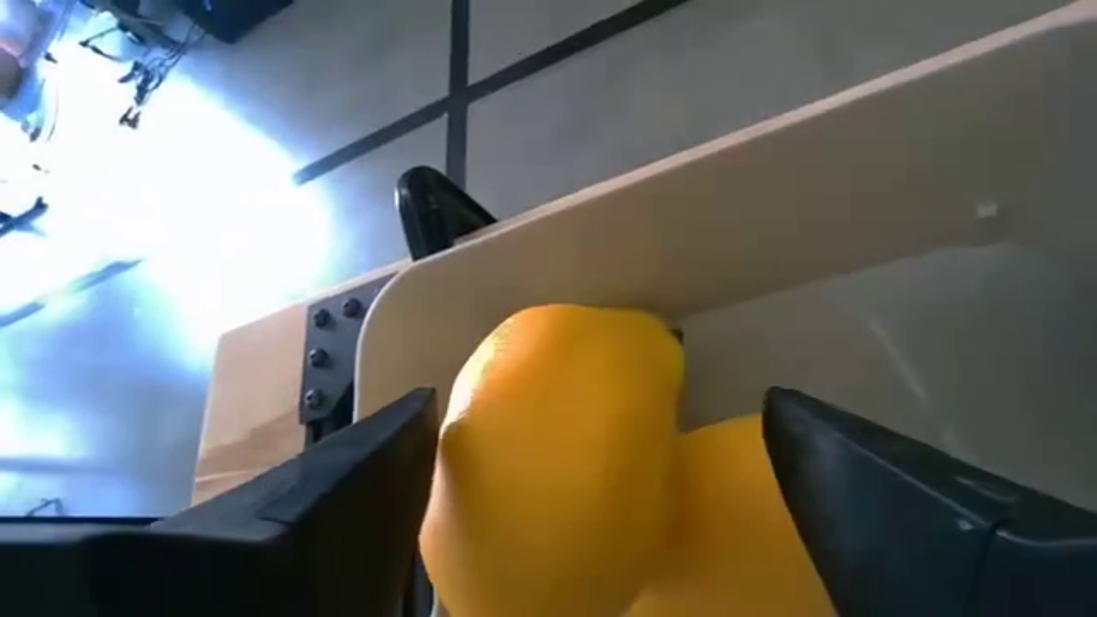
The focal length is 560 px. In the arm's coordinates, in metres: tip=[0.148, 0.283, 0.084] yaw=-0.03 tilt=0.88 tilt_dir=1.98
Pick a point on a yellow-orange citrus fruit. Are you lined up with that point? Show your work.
Yellow-orange citrus fruit: at (549, 448)
Going straight down, the gripper lands at: (611, 414)
Offset right in the picture ≈ -0.010 m
Offset up in the picture ≈ -0.007 m
Picture right, in the arm's axes = (cos(yaw), sin(yaw)) = (cos(-0.03), sin(-0.03)) = (1.000, -0.030)
Picture up, in the arm's axes = (-sin(yaw), cos(yaw)) = (0.030, 1.000)
Move = offset right × picture right + offset up × picture up = -0.010 × (1.000, -0.030) + (-0.007) × (0.030, 1.000) = (-0.010, -0.007) m
Goal = tip + move = (0.148, 0.283) + (-0.010, -0.007) = (0.138, 0.276) m
Distance to move = √((-0.010)² + (-0.007)²) = 0.012 m
Lined up (within 0.02 m)? 0.012 < 0.02, so yes
